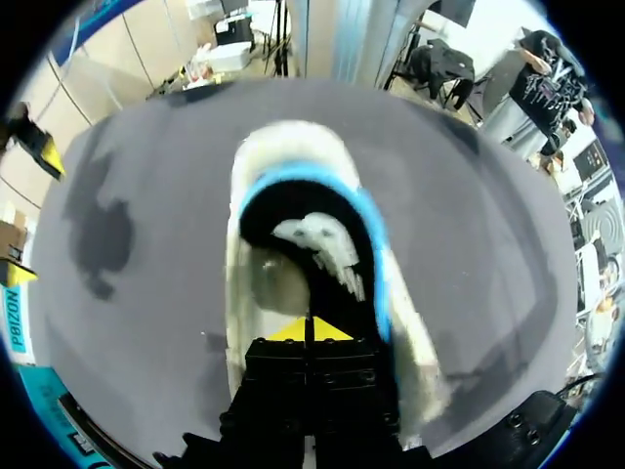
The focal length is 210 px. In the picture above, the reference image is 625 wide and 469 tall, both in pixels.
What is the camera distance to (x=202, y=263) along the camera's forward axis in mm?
170

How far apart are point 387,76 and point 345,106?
52.6 cm

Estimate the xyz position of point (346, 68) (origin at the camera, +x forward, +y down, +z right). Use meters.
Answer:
(0.431, -0.484, 0.101)

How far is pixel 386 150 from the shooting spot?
0.214 meters

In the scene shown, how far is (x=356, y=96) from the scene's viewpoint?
244 mm

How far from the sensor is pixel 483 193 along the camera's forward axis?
0.682 feet

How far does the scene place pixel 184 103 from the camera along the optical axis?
236 millimetres

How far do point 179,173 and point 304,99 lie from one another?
7.44 inches

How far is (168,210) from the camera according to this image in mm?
183

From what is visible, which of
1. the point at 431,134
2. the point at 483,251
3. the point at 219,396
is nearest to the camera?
the point at 219,396

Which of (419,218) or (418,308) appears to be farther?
(419,218)

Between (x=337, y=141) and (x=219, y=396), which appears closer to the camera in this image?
(x=219, y=396)

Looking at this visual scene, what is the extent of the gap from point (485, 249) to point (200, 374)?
1.103 ft

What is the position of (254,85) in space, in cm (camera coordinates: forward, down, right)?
(24.6, -23.9, -8.7)

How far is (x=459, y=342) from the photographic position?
15.3cm

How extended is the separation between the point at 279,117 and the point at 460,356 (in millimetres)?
346

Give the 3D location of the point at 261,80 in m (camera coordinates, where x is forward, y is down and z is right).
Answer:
(0.250, -0.253, -0.079)

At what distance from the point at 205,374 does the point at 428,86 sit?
2.337 m

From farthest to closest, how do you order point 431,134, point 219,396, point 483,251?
point 431,134 > point 483,251 > point 219,396

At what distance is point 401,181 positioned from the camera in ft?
0.664

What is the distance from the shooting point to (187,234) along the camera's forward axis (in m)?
0.177

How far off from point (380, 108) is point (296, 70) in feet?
1.774
